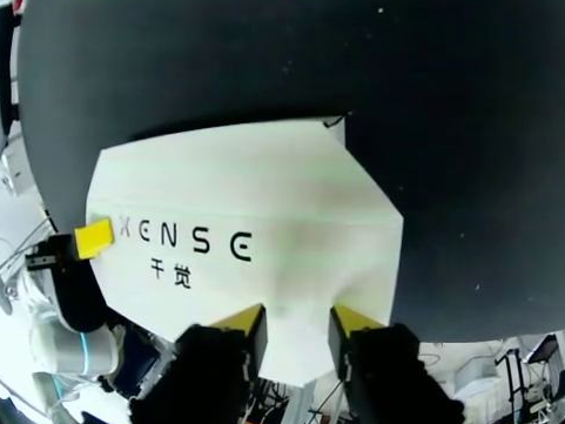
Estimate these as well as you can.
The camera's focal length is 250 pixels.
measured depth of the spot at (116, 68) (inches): 6.4
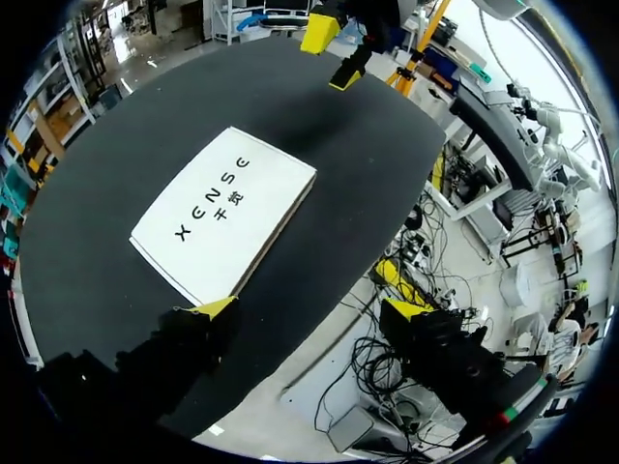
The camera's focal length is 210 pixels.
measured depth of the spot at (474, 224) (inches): 49.4
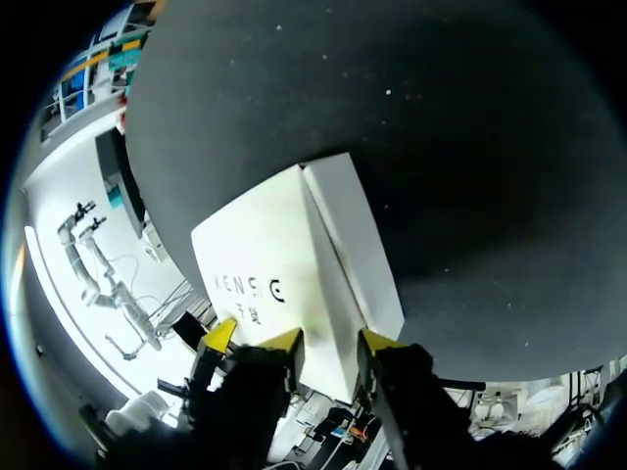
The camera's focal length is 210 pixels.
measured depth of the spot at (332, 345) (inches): 4.2
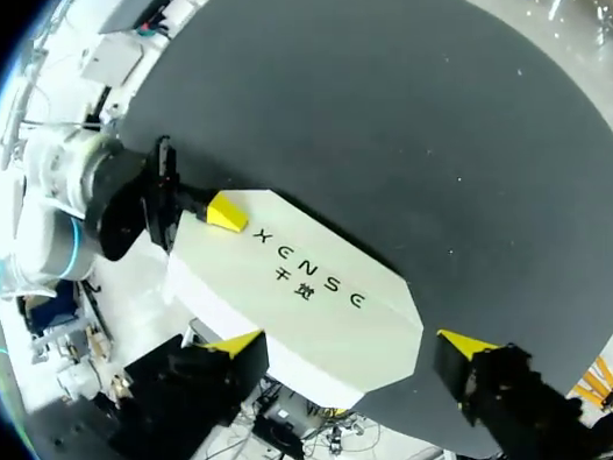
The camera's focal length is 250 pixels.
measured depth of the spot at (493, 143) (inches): 9.2
